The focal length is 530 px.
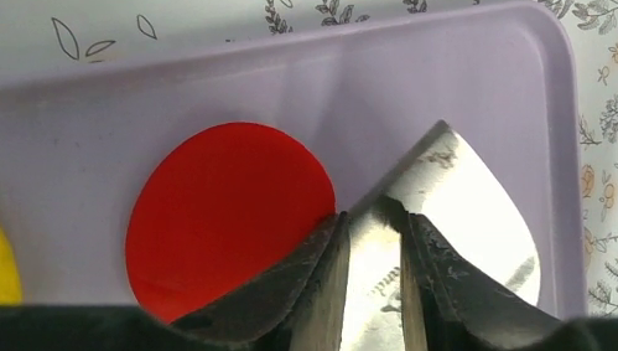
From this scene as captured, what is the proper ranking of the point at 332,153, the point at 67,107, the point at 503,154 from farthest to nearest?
1. the point at 503,154
2. the point at 332,153
3. the point at 67,107

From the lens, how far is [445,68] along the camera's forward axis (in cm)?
19.4

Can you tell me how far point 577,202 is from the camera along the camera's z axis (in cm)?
23.5

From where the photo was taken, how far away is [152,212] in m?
0.145

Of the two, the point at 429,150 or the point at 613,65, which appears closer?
the point at 429,150

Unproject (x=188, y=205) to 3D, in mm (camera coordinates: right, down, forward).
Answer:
(-31, 8, 148)

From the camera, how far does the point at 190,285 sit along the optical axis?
15.0cm

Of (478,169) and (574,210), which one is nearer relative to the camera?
(478,169)

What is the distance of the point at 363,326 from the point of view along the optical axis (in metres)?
0.163

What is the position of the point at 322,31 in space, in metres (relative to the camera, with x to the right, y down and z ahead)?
(0.004, -0.043, 0.159)

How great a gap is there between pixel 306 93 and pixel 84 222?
0.236ft

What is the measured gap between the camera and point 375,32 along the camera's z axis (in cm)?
17.5

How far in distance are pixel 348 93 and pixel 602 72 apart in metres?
0.157

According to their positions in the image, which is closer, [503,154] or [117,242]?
[117,242]

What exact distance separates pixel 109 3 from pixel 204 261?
0.072 metres

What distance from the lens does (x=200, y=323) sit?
77mm

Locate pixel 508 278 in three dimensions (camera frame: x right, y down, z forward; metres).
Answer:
(0.061, 0.032, 0.158)

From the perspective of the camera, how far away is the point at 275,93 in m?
0.163

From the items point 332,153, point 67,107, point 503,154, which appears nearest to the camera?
point 67,107

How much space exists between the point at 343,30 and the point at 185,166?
0.063 m

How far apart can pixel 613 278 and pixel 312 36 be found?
0.768 ft

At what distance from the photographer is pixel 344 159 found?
17.9 centimetres

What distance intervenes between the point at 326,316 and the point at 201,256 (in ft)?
0.157
